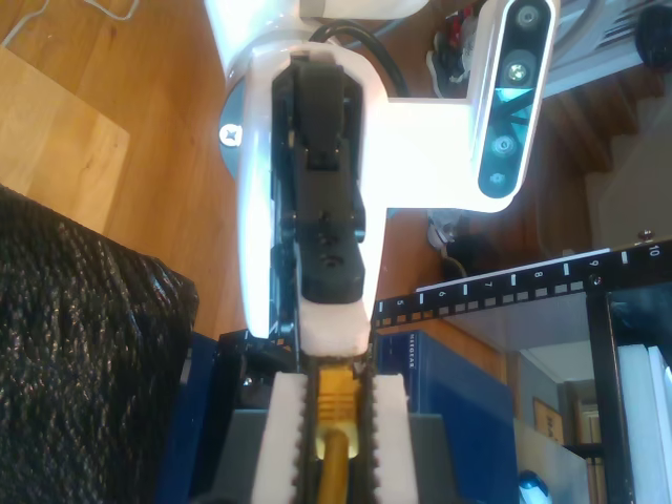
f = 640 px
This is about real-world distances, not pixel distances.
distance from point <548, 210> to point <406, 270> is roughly 1.24m
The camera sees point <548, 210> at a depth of 4.09m.
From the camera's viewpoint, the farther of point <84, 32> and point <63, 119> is point <84, 32>.
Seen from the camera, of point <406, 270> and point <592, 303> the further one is point <406, 270>.
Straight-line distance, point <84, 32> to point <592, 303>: 1.55m.
